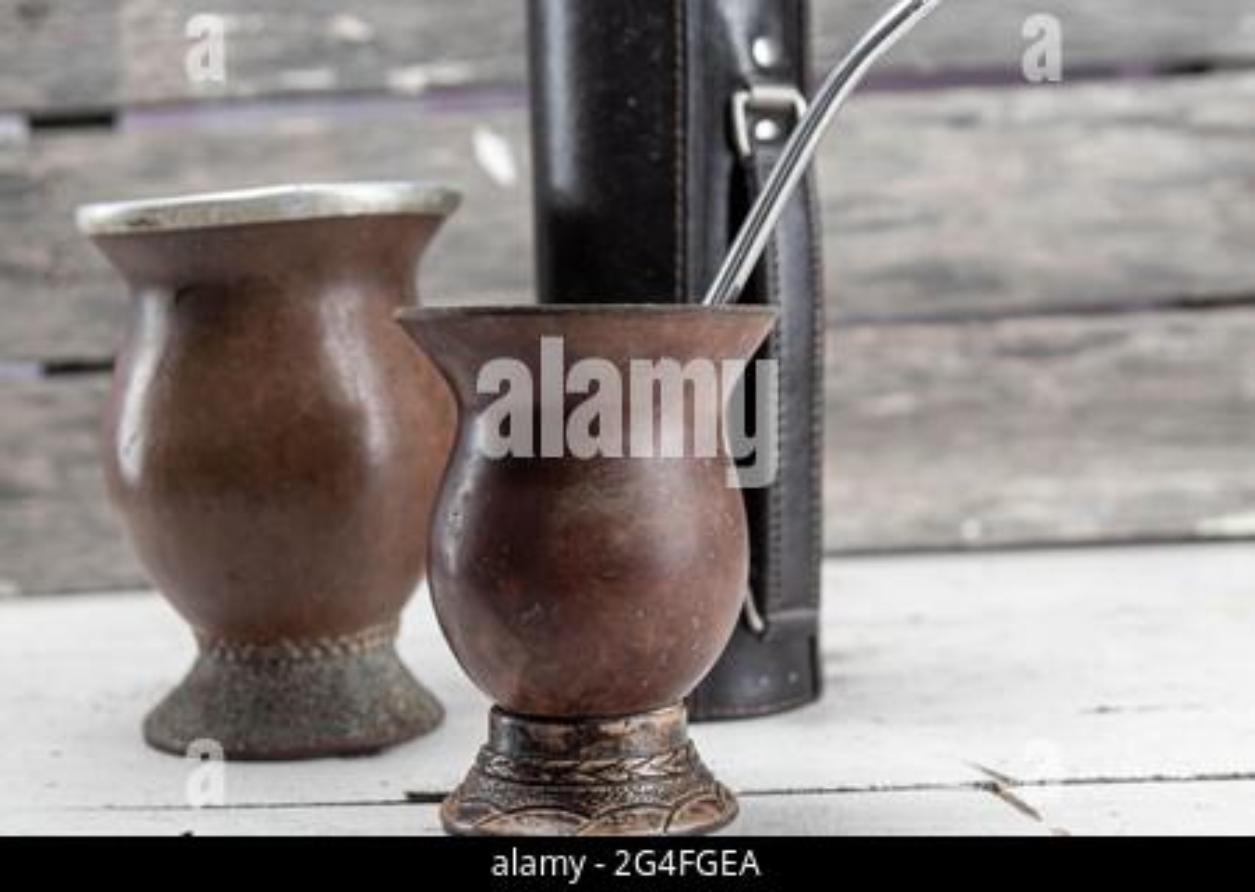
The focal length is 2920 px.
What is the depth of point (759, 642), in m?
0.72
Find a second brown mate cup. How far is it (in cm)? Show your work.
Position in the image: (587, 556)
Edge pixels: (587, 310), (587, 829)
Apparent size = 829 − 310 = 519 px
True size ≈ 10.8 cm
Depth = focal length × true size / apparent size = 2920 × 10.8 / 519 = 60.8 cm
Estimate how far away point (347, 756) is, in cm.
68.9
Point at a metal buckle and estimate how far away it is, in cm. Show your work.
Position in the image: (765, 107)
Edge pixels: (734, 132), (796, 87)
Apparent size = √((796 − 734)² + (132 − 87)²) = 77 px
True size ≈ 1.8 cm
Depth = focal length × true size / apparent size = 2920 × 1.8 / 77 = 68.3 cm
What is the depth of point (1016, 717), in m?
0.70
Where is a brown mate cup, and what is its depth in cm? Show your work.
Position in the image: (280, 452)
Edge pixels: (263, 190), (297, 754)
Apparent size = √((297 − 263)² + (754 − 190)²) = 565 px
True size ≈ 13.2 cm
Depth = focal length × true size / apparent size = 2920 × 13.2 / 565 = 68.2 cm
